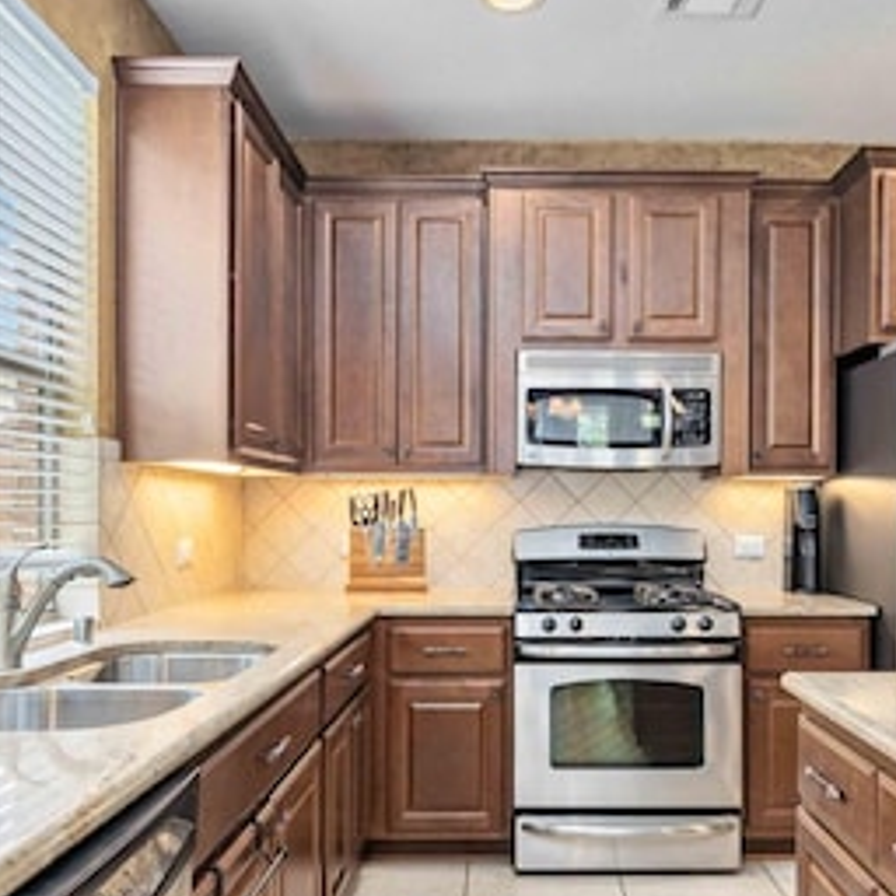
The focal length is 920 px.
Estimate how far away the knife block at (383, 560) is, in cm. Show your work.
Endpoints: (346, 559), (426, 559)
Physical size ≈ 31.9 cm
Size in the image = 426 − 346 = 80 px
Distance from the camera = focal length × physical size / size in the image = 920 × 31.9 / 80 = 366.9 cm
